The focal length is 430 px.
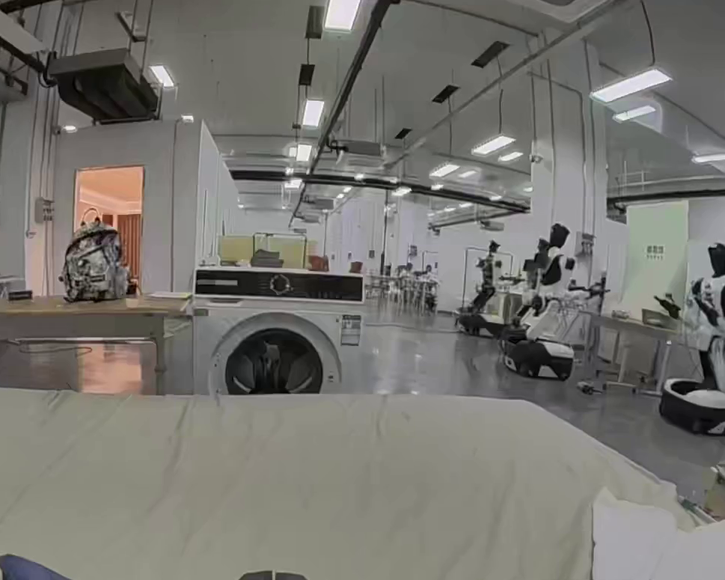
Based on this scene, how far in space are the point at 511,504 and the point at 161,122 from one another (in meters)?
6.864

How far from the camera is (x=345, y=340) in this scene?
1488mm

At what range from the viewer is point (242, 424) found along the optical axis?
712 mm

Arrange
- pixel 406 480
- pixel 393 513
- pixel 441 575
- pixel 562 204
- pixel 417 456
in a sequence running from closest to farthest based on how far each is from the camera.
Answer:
pixel 441 575
pixel 393 513
pixel 406 480
pixel 417 456
pixel 562 204

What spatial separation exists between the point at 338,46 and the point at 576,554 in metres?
8.487

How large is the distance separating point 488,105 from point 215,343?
8303 millimetres

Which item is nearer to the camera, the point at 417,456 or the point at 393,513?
the point at 393,513

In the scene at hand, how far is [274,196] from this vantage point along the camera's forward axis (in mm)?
8002

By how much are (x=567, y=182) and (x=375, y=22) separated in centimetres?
384.3

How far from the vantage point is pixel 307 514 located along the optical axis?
0.455 meters

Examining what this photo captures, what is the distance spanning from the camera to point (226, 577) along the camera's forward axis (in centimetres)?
32.2

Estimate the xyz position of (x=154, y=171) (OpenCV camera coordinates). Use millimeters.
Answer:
(-3007, -1939, 5844)

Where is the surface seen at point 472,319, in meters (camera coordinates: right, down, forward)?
(1.756, 0.421, 6.727)

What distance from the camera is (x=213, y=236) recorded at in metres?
7.268

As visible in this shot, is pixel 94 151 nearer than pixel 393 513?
No

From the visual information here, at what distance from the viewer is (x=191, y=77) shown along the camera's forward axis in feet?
24.139

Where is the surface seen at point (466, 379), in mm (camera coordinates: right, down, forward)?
(1027, 828, 4039)

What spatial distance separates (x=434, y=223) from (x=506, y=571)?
7861mm

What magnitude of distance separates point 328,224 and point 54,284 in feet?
15.998

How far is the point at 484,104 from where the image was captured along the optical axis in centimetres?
806.2

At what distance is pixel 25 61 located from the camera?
392.4cm

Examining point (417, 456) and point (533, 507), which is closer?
point (533, 507)

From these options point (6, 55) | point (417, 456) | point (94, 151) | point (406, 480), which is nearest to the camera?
point (406, 480)
